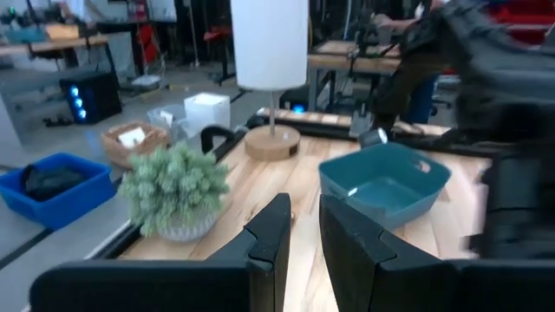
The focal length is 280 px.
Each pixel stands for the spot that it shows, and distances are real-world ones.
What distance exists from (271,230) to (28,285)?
72.83 inches

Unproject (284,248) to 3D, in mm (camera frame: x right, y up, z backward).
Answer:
(1, -24, -74)

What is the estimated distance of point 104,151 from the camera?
2.589 m

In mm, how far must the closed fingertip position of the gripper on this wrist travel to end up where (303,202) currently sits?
415

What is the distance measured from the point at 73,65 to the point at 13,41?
686 millimetres

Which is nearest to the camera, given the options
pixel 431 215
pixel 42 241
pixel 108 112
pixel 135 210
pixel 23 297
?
pixel 135 210

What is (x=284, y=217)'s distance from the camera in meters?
0.083

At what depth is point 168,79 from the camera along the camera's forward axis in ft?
15.827

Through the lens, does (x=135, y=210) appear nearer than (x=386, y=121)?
Yes

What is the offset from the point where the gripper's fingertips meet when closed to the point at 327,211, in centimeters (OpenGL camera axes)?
(0.5, 0.2, 2.0)

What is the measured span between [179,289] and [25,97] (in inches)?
170.82

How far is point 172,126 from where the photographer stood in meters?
2.553

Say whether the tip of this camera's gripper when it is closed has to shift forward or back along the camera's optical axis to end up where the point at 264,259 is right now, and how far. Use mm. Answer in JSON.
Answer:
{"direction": "back", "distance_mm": 50}

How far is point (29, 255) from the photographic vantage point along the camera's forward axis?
4.980 feet

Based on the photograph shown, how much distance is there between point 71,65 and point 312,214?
409.6cm

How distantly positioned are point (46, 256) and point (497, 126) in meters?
2.016

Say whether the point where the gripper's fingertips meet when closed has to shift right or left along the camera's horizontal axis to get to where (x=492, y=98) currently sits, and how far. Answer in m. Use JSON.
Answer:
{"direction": "right", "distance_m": 0.143}

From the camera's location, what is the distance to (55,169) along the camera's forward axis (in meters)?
2.003

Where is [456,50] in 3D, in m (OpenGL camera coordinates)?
(0.181, 0.111, -0.286)

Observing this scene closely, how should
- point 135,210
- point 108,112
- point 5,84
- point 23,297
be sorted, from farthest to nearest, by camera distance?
point 108,112, point 5,84, point 23,297, point 135,210

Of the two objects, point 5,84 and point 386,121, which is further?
point 5,84

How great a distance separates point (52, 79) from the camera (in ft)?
9.769

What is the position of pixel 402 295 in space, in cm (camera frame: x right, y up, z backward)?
(2.1, -2.3, -4.7)

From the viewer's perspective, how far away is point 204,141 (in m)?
0.745

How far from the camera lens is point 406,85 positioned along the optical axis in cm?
54.7

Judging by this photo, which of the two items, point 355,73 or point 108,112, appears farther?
point 108,112

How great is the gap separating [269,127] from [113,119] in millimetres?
3229
